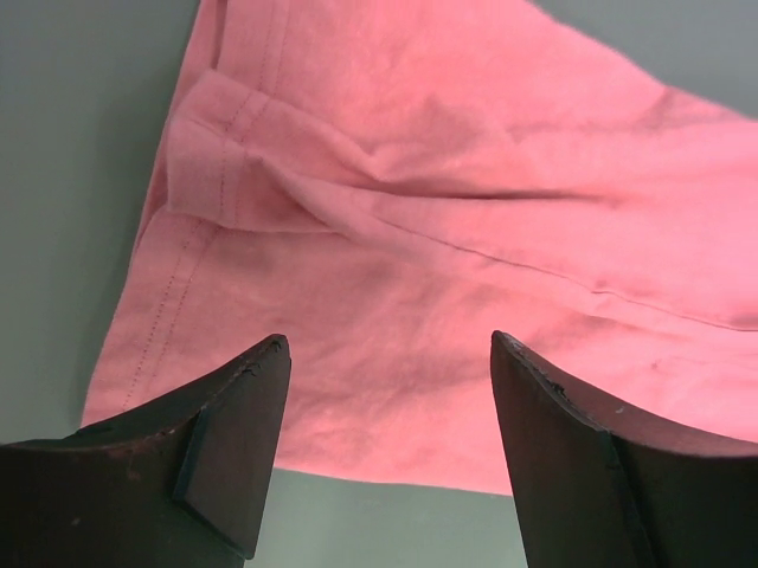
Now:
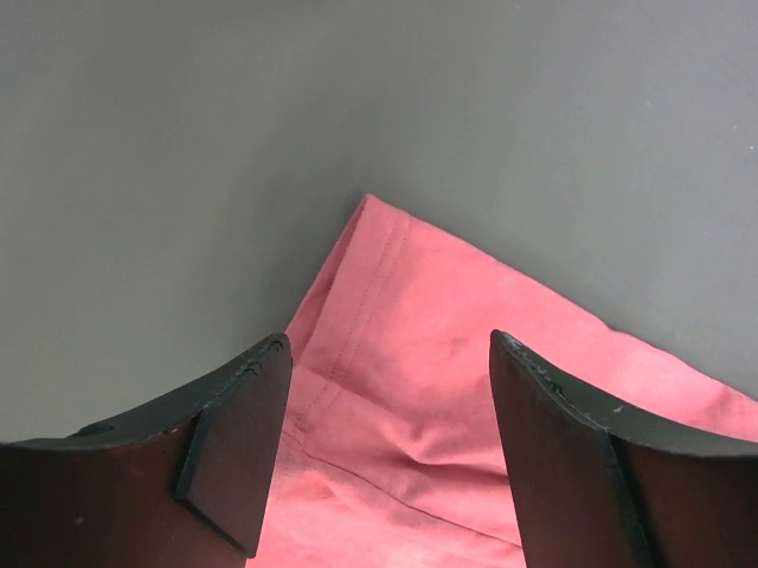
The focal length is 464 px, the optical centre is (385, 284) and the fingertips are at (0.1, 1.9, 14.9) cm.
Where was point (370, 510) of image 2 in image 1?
[335, 240]
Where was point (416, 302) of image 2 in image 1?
[339, 1]
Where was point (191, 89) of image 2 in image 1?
out of view
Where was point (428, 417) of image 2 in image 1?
[378, 142]
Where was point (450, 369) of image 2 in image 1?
[393, 83]
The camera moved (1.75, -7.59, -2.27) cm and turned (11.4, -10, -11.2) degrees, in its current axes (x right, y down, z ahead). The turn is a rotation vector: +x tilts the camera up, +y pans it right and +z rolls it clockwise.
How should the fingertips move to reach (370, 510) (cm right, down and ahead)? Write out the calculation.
In image 1: (335, 240)
Lens distortion: small
Without the rotation = (335, 240) rotated by (-11.4, 10, 11.2) degrees = (416, 331)
Shift in y = 331 - 510 = -179 px
Pixels from centre = 331 - 284 = 47 px
Depth = (focal length * move down - pixels from centre * move ahead) / shift = (464 * (-7.59) - 47 * (-2.27)) / (-179) = (-3521.76 - (-106.69)) / (-179) = -3415.07 / (-179) = 19.1 cm
Right of the camera = (x - centre x) * depth / focal length = (370 - 385) * 19.1 / 464 = -0.6 cm
Down from the camera = (y - centre y) * depth / focal length = (510 - 284) * 19.1 / 464 = 9.3 cm
From the fingertips = (right, down, depth) - fingertips = (-0.6, 9.3, 19.1) - (0.1, 1.9, 14.9) = (-0.7, 7.4, 4.2) cm
Between the fingers? no
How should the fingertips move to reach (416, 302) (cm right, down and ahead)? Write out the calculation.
In image 1: (339, 1)
Lens distortion: small
Without the rotation = (339, 1) rotated by (-11.4, 10, 11.2) degrees = (463, 118)
Shift in y = 118 - 302 = -184 px
Pixels from centre = 118 - 284 = -166 px
Depth = (focal length * move down - pixels from centre * move ahead) / shift = (464 * (-7.59) - (-166) * (-2.27)) / (-184) = (-3521.76 - 376.82) / (-184) = -3898.58 / (-184) = 21.2 cm
Right of the camera = (x - centre x) * depth / focal length = (416 - 385) * 21.2 / 464 = 1.4 cm
Down from the camera = (y - centre y) * depth / focal length = (302 - 284) * 21.2 / 464 = 0.8 cm
From the fingertips = (right, down, depth) - fingertips = (1.4, 0.8, 21.2) - (0.1, 1.9, 14.9) = (1.3, -1.1, 6.3) cm
Between the fingers? no
